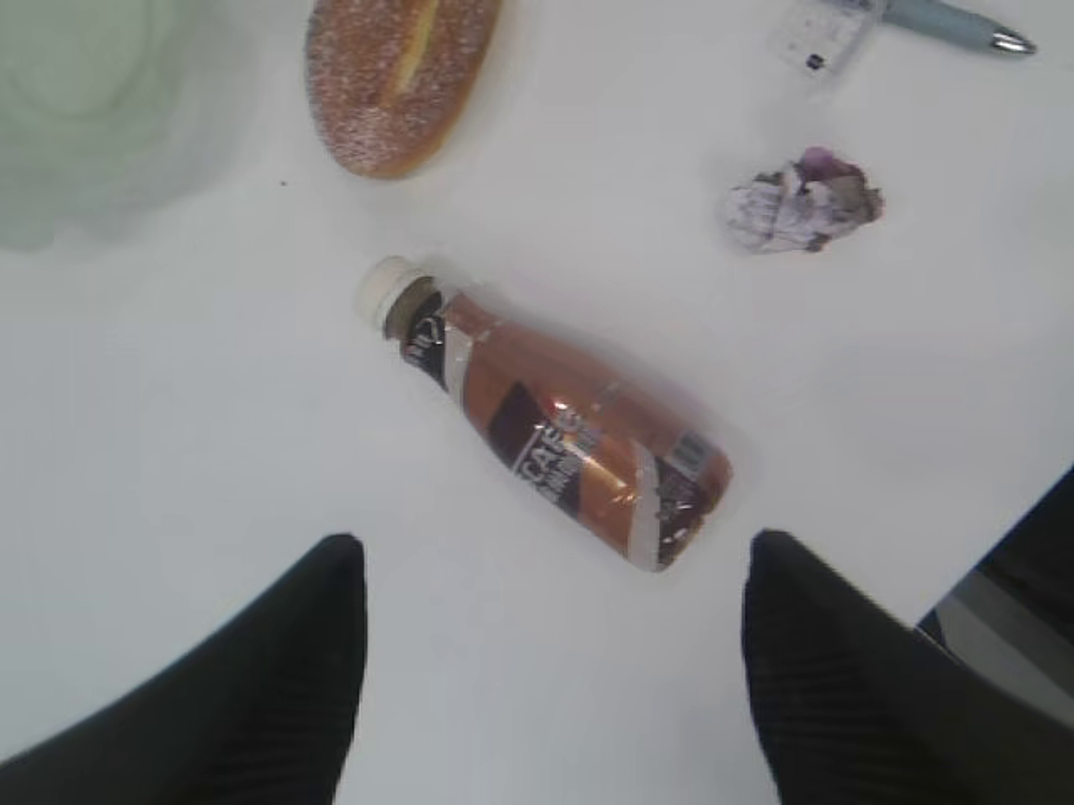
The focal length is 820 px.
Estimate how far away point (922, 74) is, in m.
0.322
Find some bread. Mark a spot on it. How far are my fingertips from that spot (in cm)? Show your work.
Where the fingertips would meet: at (554, 592), depth ≈ 12.0 cm
Bread: at (393, 66), depth ≈ 31.2 cm
Forward = object depth - fingertip depth = 31.2 - 12.0 = 19.2 cm
Right of the fingertips ≈ -5.7 cm
Down from the fingertips ≈ -14.8 cm
Straight-line distance = sqrt(forward^2 + right^2 + down^2) = sqrt(19.2^2 + (-5.7)^2 + (-14.8)^2) = 24.9 cm
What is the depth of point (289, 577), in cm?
10.3
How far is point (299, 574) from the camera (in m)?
0.104
